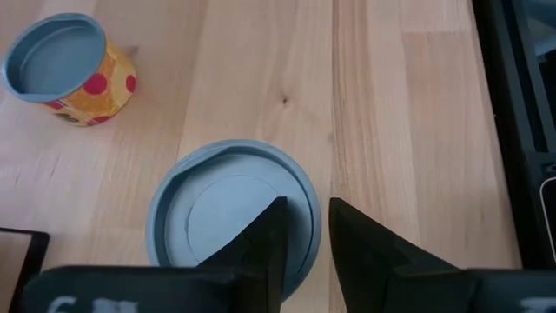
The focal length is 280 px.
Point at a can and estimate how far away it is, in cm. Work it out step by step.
Location: (68, 72)
Edge pixels: (51, 112), (94, 21)
Apparent span = √((94 - 51)² + (112 - 21)²) = 101 px
Actual span ≈ 6.0 cm
Depth = focal length · actual span / apparent span = 280 · 6.0 / 101 = 16.6 cm
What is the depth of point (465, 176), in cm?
15.3
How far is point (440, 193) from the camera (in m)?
0.152
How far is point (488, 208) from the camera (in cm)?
14.8
